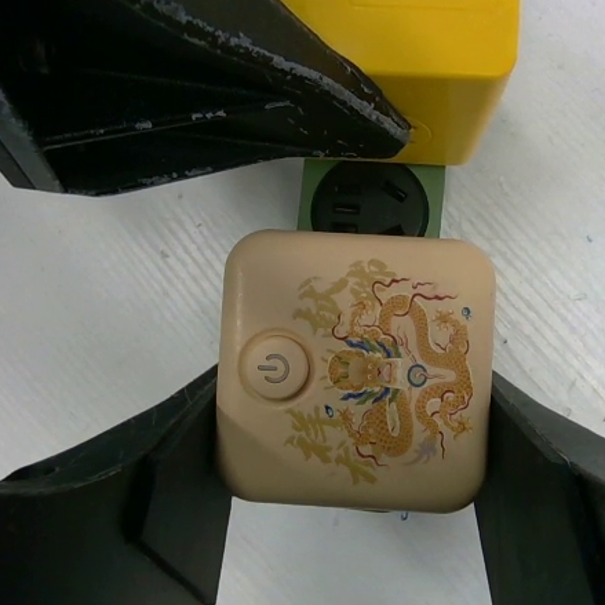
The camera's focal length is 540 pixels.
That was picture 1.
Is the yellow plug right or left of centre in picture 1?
right
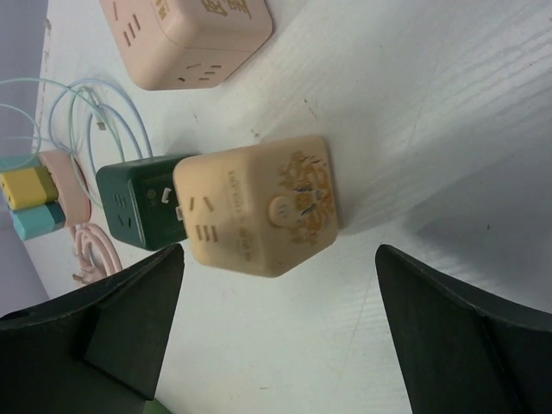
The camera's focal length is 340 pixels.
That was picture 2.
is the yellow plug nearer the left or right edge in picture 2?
left
